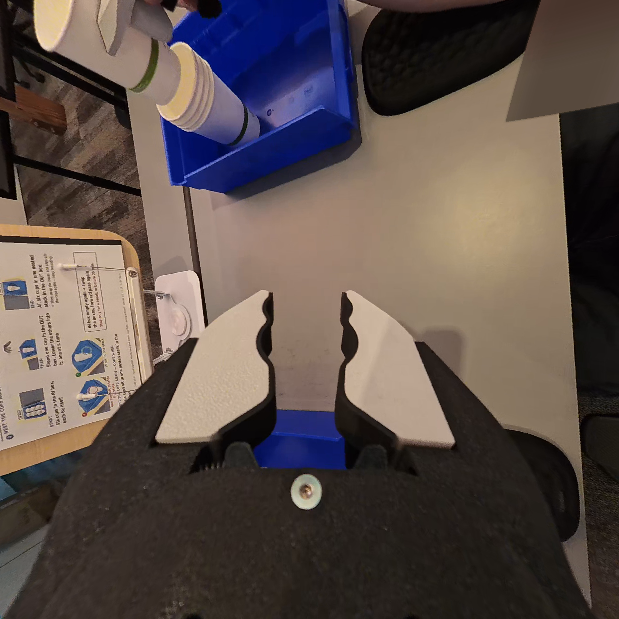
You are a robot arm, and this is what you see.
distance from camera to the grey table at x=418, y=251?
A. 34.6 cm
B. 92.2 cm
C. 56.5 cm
A
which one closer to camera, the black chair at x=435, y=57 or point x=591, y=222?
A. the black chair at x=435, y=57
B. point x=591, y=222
A
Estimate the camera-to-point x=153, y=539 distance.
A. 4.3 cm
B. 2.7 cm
A
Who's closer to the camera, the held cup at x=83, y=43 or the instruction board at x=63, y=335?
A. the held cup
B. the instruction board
A
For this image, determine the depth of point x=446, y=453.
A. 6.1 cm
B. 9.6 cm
A
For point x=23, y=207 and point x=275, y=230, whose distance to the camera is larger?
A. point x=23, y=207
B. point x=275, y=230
A
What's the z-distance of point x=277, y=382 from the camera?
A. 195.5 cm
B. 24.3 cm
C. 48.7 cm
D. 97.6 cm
C
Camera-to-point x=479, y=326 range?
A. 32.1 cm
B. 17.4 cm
A
